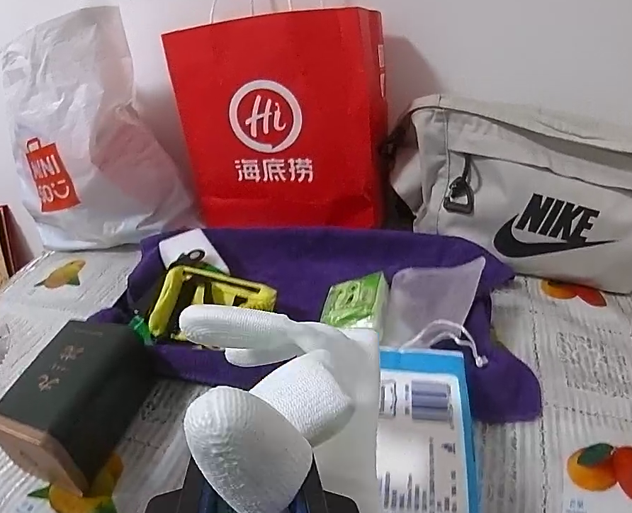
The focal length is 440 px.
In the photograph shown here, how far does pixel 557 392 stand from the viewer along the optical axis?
311mm

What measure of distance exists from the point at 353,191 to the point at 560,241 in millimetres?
236

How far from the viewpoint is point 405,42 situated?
0.510 meters

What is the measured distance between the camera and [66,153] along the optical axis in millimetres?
455

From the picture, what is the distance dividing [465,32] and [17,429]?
61.7 centimetres

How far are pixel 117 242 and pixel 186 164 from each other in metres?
0.150

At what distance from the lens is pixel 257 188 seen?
524 millimetres

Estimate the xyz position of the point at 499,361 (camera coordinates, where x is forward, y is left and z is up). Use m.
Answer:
(0.293, -0.136, -0.069)

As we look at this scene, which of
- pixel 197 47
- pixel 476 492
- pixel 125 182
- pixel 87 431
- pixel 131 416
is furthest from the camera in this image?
pixel 125 182

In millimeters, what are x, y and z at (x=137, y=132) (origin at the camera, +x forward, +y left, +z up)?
(510, 218, 166)

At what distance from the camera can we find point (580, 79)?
1.530 feet

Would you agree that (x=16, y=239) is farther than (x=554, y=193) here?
Yes

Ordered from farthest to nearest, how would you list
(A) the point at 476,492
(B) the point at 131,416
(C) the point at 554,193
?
(C) the point at 554,193 > (B) the point at 131,416 > (A) the point at 476,492

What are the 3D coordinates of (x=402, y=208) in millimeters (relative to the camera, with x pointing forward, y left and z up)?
(562, -113, 64)

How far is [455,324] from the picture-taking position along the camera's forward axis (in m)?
0.289

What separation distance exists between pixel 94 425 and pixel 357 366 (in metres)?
0.210

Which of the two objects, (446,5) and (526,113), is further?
(446,5)

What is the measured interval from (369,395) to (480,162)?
1.201ft

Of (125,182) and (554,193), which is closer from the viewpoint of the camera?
(554,193)

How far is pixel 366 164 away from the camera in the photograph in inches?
18.69

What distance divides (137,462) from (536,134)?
481 millimetres

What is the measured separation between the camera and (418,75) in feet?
1.730

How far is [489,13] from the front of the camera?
46.3 centimetres
